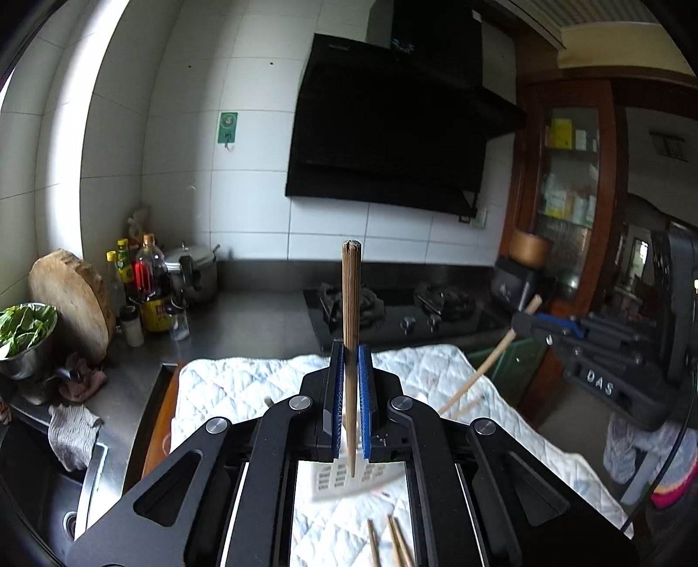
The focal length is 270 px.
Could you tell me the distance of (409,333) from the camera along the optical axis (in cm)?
87.4

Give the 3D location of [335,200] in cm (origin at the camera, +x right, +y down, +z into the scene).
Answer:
(-6.8, -33.1, 105.8)

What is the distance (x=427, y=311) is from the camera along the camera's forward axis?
103.8 cm

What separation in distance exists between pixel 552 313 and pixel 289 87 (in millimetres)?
1562

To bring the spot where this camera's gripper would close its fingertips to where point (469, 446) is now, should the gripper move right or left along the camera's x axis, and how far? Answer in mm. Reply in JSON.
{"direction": "right", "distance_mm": 34}

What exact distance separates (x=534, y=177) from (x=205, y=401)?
5.441ft

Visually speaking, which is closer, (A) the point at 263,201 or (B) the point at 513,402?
(A) the point at 263,201

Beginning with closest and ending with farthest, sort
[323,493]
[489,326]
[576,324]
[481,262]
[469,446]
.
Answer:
[469,446], [576,324], [323,493], [489,326], [481,262]

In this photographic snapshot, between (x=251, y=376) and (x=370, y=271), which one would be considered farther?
(x=370, y=271)

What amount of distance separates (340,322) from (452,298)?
473 millimetres

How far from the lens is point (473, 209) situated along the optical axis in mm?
1183

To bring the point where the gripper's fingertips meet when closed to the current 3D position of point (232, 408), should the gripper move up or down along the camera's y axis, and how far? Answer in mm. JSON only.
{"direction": "down", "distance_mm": 210}

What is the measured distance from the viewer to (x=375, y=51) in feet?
1.932

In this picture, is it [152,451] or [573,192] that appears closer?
[152,451]

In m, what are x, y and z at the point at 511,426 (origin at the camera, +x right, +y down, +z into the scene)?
(0.347, 0.313, 0.447)

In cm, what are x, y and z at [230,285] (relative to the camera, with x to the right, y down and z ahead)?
(-49.1, 1.5, 101.1)

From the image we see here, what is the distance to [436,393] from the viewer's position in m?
0.557

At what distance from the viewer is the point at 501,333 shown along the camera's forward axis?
2.979 feet

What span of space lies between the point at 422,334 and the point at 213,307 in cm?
72.2

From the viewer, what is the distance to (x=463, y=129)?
0.981m

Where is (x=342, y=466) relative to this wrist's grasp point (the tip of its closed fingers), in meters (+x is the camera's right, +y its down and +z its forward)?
(-0.011, 0.185, 0.135)

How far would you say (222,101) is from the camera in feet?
2.546

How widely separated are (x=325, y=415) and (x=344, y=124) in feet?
3.301

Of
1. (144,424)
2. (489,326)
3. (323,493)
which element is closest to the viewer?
(323,493)

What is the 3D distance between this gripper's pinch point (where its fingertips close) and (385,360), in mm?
562

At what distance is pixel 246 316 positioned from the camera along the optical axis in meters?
0.830

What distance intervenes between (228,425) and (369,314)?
34.04 inches
